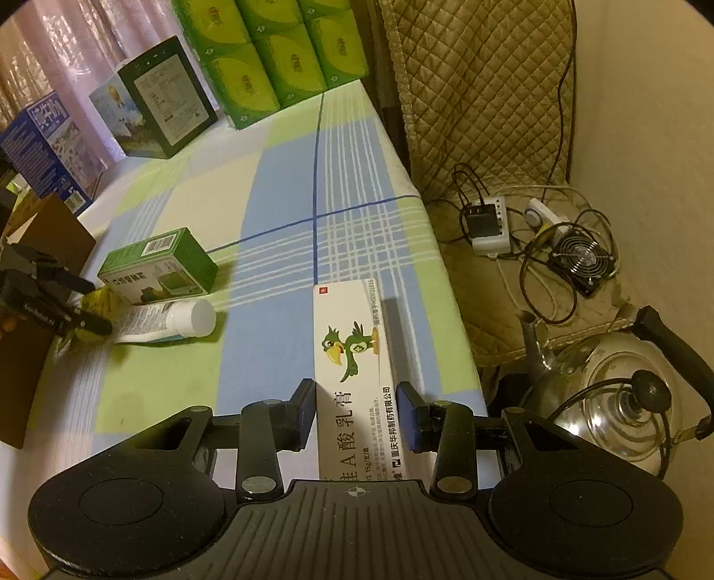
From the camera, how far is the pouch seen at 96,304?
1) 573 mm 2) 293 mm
2) 293 mm

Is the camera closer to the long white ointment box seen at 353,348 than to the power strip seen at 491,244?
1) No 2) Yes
2) Yes

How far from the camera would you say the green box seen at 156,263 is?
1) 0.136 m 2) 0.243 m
2) 0.243 m

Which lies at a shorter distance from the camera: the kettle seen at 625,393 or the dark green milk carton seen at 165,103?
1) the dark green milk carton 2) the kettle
2) the kettle

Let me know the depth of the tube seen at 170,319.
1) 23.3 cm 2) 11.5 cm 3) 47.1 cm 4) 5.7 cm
1) 23.3 cm

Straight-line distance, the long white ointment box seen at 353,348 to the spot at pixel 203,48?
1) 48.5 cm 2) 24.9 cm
1) 48.5 cm

